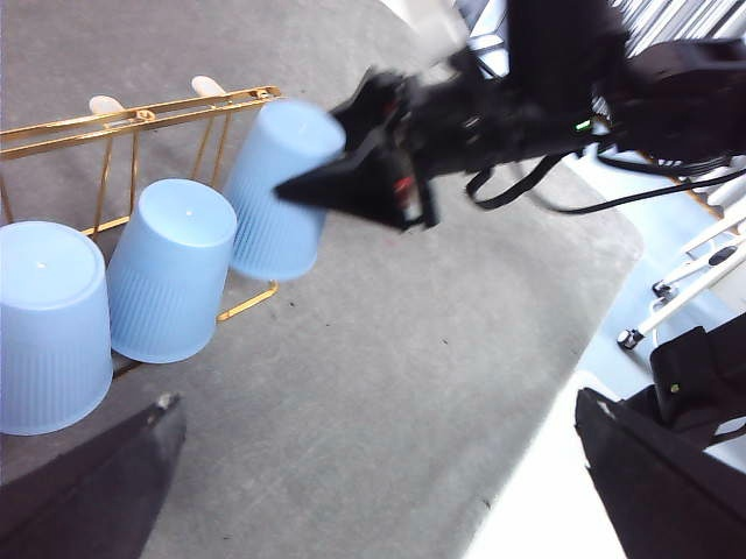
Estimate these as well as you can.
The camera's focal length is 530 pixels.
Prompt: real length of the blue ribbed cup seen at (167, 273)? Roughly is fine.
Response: approximately 13 centimetres

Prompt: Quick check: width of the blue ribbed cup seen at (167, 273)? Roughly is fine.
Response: approximately 7 centimetres

